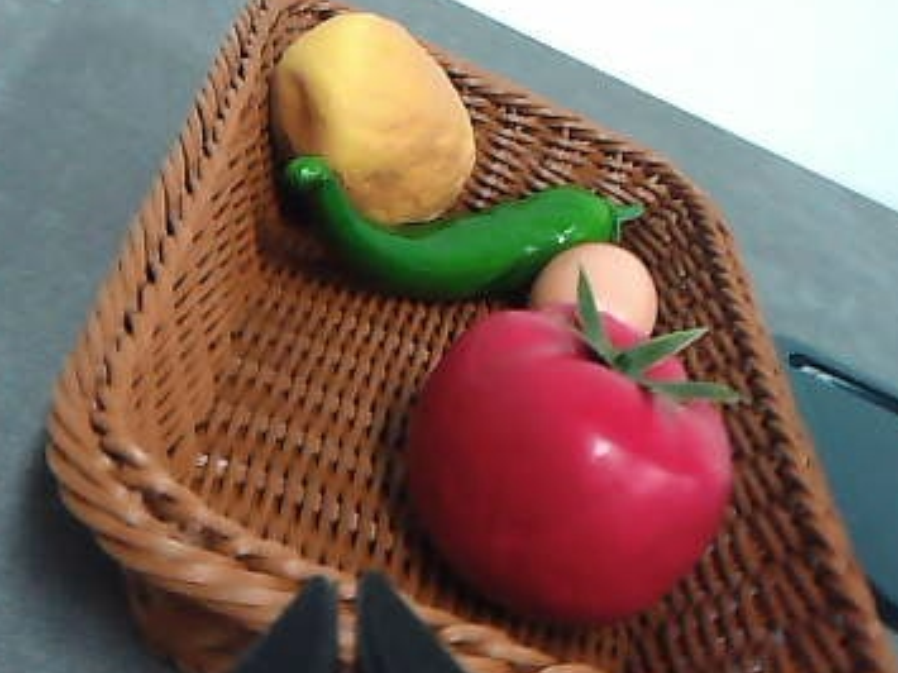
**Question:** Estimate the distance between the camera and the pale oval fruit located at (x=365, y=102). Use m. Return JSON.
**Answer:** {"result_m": 0.35}

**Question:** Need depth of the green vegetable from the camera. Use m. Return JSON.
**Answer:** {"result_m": 0.39}

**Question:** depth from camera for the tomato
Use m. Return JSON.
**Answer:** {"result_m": 0.25}

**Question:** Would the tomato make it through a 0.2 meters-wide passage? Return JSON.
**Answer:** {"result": true}

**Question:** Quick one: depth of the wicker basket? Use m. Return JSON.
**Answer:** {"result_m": 0.32}

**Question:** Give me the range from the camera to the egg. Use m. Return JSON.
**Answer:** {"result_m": 0.39}

